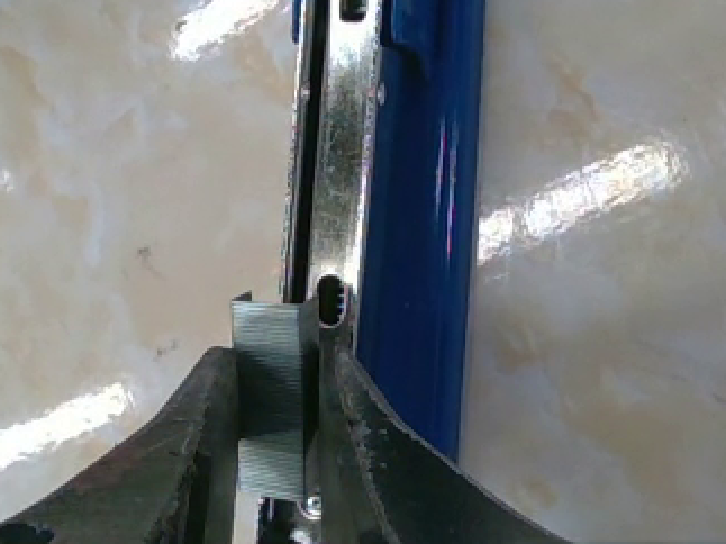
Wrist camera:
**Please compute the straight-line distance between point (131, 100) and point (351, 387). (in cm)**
11.5

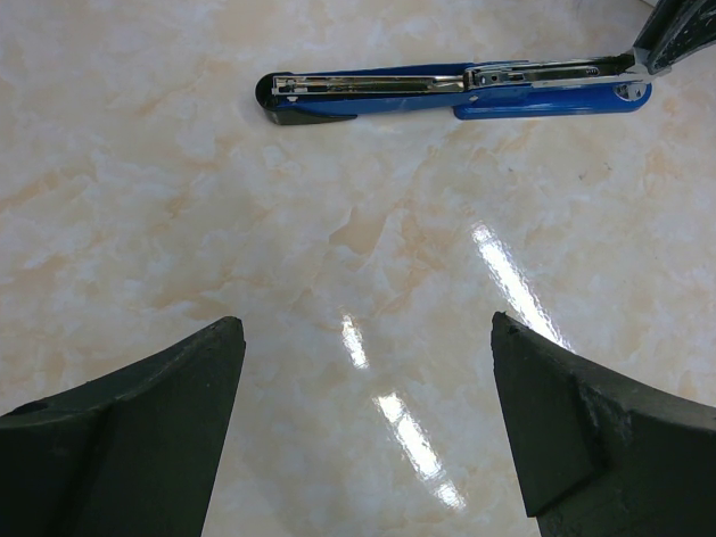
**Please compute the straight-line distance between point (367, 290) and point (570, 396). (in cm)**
21.6

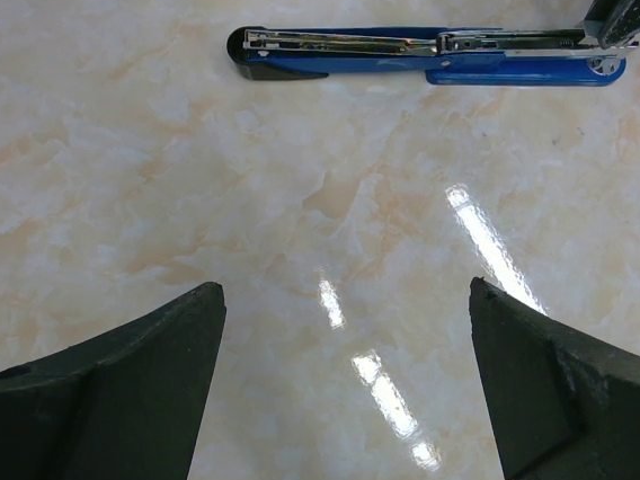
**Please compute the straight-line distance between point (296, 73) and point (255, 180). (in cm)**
7.9

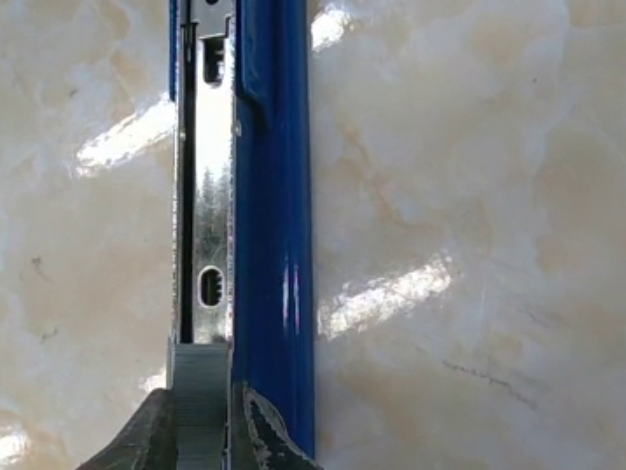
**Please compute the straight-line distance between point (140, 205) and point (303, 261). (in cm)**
5.5

